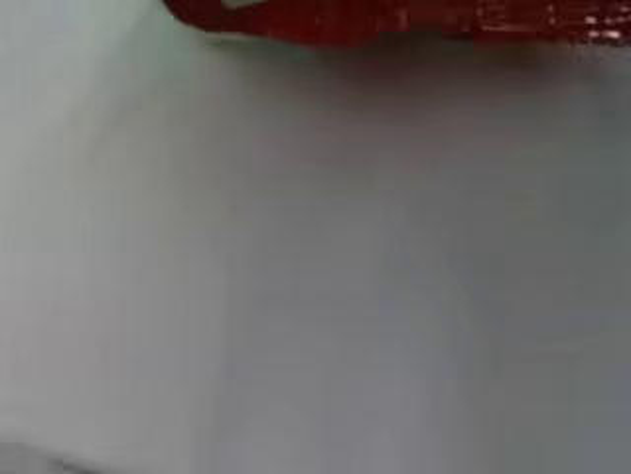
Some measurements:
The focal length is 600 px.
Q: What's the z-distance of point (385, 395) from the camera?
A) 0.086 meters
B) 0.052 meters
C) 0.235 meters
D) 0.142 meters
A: C
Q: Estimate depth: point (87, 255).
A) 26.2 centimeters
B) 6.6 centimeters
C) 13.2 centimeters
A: A
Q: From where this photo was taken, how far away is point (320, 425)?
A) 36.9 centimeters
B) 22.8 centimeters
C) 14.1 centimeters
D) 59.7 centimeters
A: B
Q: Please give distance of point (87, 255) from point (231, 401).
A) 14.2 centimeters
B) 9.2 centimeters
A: B
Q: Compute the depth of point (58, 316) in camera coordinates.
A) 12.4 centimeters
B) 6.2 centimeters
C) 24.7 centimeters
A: C
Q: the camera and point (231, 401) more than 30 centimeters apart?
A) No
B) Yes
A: A
